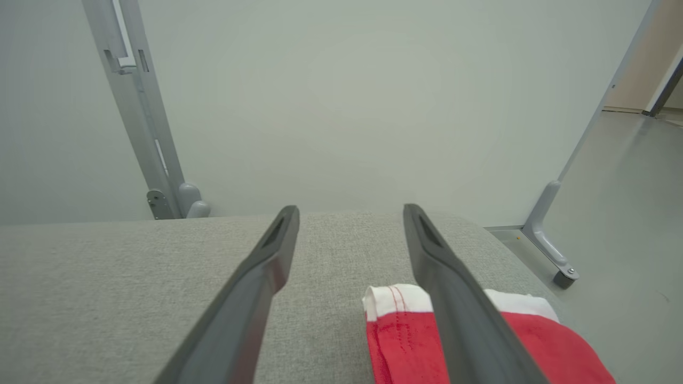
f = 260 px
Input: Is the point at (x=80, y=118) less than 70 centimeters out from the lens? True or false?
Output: True.
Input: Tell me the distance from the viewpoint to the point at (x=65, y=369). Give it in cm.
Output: I'd estimate 14.0 centimeters.
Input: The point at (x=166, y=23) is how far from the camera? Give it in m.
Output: 0.381 meters or so.
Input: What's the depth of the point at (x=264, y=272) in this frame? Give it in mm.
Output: About 79 millimeters from the camera.
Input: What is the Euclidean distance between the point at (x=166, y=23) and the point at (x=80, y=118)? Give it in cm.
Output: The distance is about 21.5 centimeters.
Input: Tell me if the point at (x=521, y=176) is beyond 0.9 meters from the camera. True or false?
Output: False.
